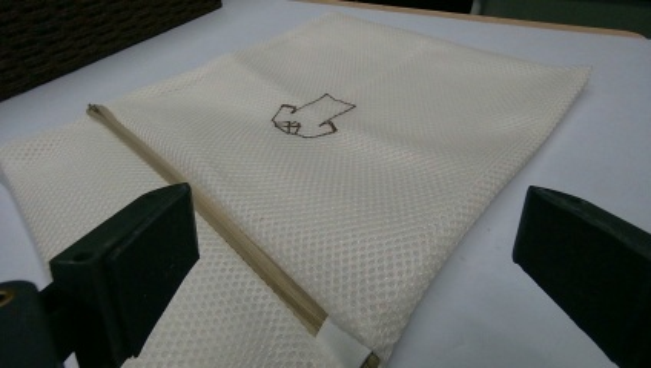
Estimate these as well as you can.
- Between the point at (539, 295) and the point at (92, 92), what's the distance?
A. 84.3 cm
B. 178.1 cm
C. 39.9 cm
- C.
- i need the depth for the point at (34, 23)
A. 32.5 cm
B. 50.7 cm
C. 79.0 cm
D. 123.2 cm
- A.
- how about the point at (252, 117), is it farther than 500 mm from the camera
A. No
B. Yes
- A.
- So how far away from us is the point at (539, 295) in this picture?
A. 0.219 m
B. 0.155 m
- B.
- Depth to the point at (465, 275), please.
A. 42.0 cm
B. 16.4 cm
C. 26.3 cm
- B.
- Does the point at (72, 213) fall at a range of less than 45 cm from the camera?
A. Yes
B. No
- A.
